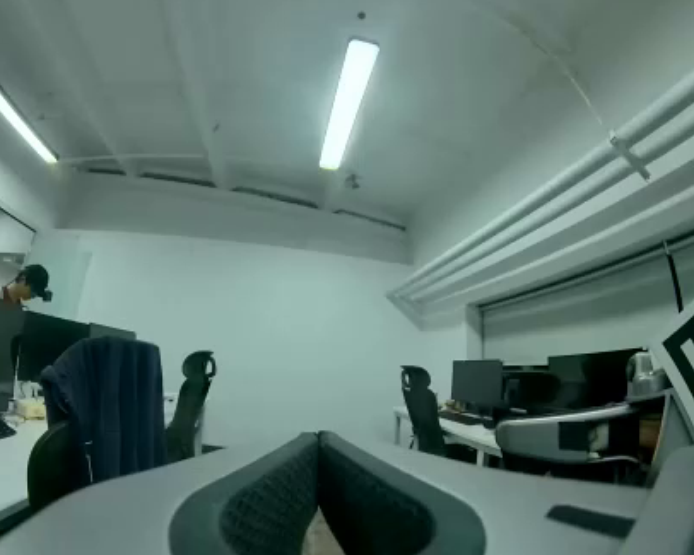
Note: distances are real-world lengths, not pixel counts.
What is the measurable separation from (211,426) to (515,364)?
343.8cm

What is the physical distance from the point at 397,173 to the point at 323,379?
2884mm

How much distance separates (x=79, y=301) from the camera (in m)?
2.437

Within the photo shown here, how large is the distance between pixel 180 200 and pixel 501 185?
4215 millimetres

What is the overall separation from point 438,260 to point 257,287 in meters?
2.230

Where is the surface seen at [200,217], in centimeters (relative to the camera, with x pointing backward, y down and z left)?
(-339.1, -90.7, 208.7)

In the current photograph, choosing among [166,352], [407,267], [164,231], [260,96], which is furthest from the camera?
[407,267]

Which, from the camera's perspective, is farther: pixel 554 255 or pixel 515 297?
pixel 515 297

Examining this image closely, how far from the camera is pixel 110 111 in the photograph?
2190 millimetres

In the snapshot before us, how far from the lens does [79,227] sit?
2.753 metres

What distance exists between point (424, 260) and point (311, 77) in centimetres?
270.7

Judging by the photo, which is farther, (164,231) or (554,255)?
(164,231)

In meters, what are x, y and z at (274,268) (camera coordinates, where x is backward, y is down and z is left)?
(-3.426, -0.126, 0.979)

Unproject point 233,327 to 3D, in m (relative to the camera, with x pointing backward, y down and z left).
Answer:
(-2.994, 0.607, 1.412)

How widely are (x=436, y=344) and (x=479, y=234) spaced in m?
1.665

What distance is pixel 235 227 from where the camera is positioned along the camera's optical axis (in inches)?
137.11

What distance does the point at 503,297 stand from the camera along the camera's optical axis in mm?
2684

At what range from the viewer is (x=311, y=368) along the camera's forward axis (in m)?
3.094

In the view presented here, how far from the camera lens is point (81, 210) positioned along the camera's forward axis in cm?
284.5

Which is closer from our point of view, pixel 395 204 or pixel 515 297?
pixel 515 297

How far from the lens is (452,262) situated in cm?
274.2

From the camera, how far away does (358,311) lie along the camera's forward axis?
354.5 cm

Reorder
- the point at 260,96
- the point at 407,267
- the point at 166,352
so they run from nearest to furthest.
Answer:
the point at 260,96, the point at 166,352, the point at 407,267
